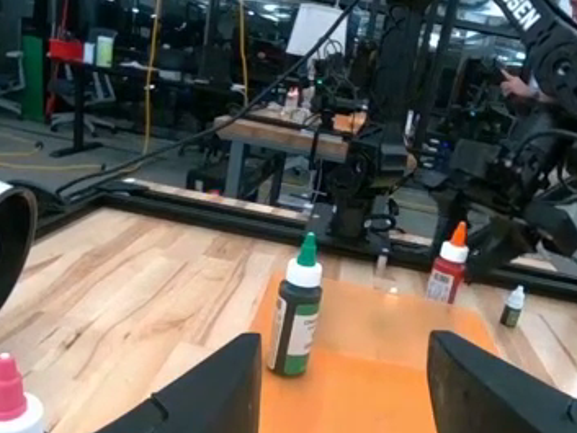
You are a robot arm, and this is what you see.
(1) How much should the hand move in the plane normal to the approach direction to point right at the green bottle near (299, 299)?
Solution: left: 0.012 m and down: 0.112 m
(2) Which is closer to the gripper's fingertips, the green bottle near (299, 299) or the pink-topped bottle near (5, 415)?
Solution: the pink-topped bottle
